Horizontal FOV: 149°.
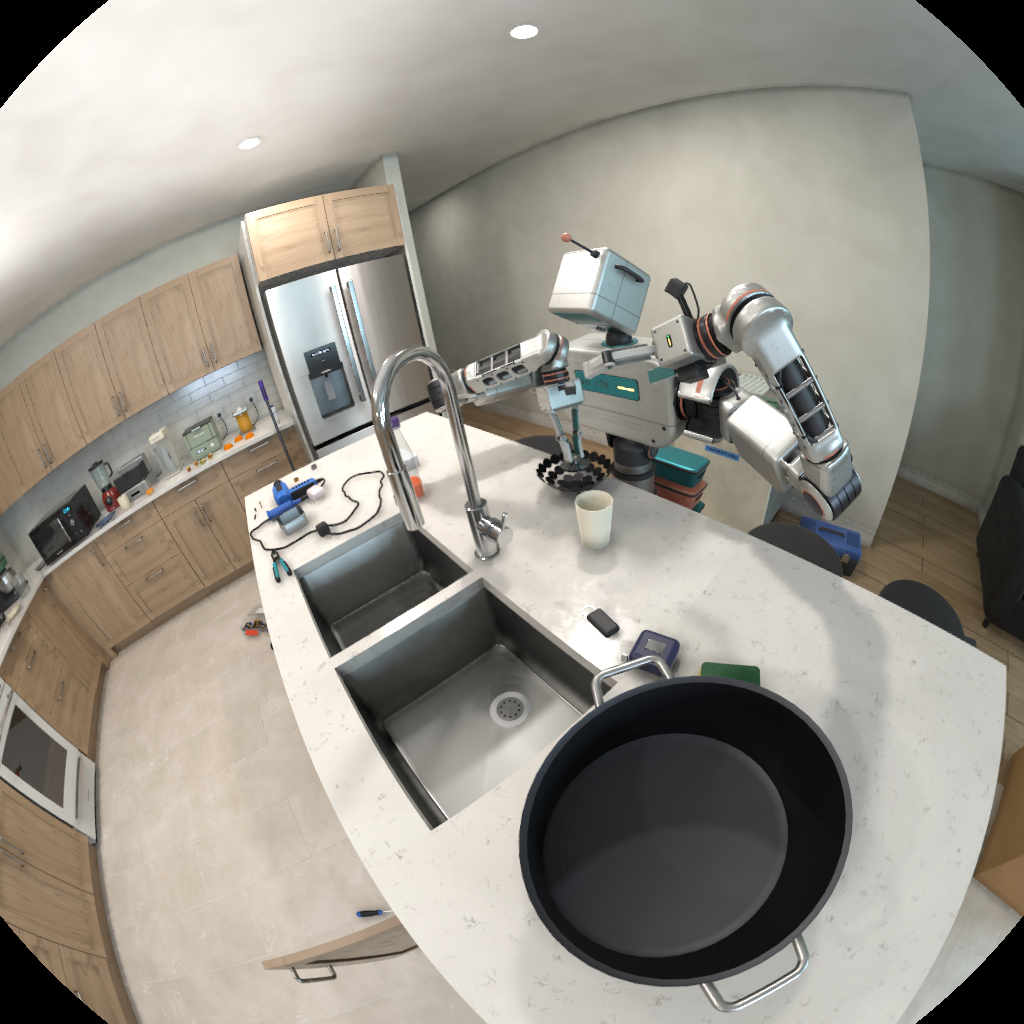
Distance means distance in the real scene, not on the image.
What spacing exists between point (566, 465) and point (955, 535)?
310.5 cm

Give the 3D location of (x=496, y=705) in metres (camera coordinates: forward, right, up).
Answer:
(0.776, -0.033, -0.417)

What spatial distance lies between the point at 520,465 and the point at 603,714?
889 millimetres

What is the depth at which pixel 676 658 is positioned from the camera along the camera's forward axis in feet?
1.837

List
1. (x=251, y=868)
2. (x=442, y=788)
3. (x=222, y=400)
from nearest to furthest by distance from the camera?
1. (x=442, y=788)
2. (x=251, y=868)
3. (x=222, y=400)

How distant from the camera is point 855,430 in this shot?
1559 mm

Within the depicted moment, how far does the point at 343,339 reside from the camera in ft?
6.948

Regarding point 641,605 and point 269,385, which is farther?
point 269,385

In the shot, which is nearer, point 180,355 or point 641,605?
point 641,605

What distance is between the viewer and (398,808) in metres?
0.417

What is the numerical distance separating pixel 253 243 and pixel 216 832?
2958 millimetres

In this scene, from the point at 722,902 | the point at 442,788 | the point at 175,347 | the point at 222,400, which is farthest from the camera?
the point at 222,400

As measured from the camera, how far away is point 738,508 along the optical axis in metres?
1.852

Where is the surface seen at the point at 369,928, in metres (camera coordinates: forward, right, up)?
(0.355, -0.238, -0.694)

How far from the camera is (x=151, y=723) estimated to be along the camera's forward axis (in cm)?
137.3

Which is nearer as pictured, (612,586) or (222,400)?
(612,586)

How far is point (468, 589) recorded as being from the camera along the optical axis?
788mm

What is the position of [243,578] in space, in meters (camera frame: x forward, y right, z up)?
(2.458, -2.026, -0.502)

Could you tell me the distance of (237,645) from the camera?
6.215ft

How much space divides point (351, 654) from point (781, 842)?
2.477 ft

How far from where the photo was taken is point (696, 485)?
4.144ft

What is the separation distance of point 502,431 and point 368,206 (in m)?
2.458

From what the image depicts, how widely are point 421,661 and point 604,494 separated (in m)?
0.522
